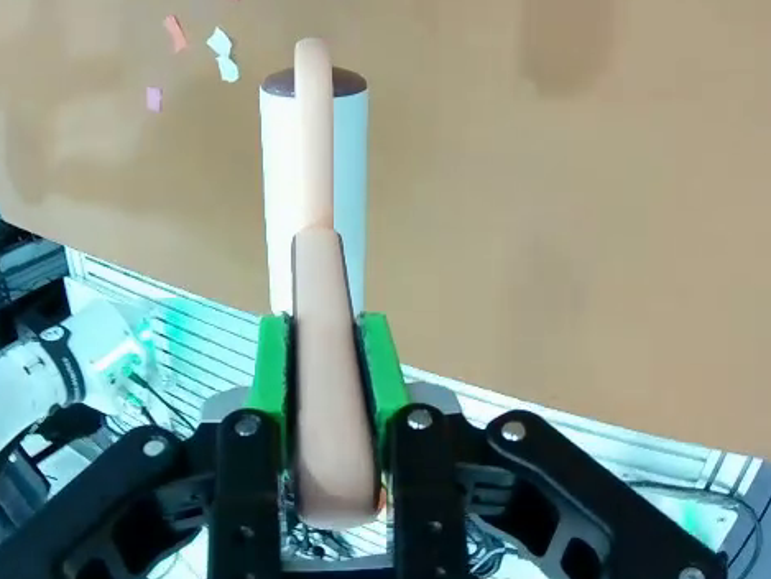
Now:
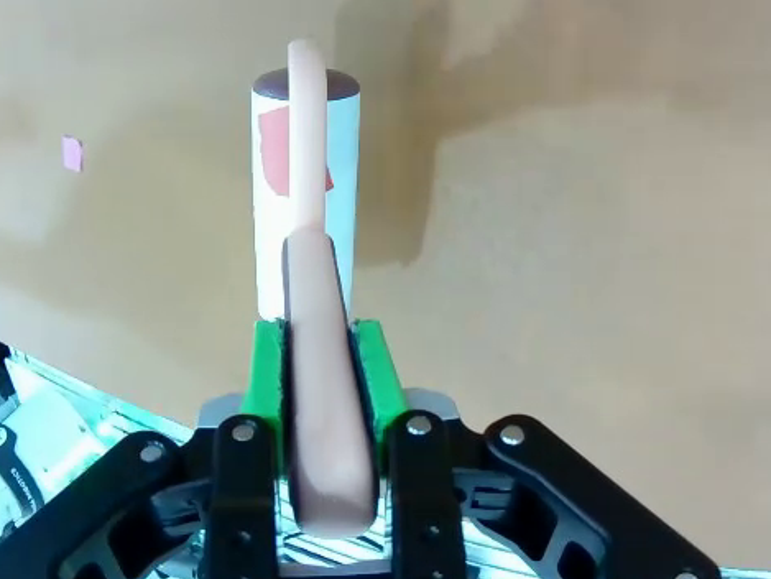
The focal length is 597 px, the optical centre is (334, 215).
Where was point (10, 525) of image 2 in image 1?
[56, 407]
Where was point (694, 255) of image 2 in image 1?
[526, 163]
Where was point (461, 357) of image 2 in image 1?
[392, 232]
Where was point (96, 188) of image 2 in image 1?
[167, 122]
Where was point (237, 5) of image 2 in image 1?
[268, 8]
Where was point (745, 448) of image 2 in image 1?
[581, 307]
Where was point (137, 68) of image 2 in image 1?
[203, 43]
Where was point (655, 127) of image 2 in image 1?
[497, 84]
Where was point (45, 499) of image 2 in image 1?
[88, 388]
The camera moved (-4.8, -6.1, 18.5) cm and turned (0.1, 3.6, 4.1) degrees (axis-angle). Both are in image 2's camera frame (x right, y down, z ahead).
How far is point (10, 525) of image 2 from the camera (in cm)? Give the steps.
Match in image 1: (56, 407)
Lens distortion: too large to triangulate
Depth by eye ≈ 58.6 cm
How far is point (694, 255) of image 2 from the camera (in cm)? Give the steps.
Match in image 1: (526, 163)
Lens distortion: too large to triangulate
Depth by eye ≈ 21.9 cm
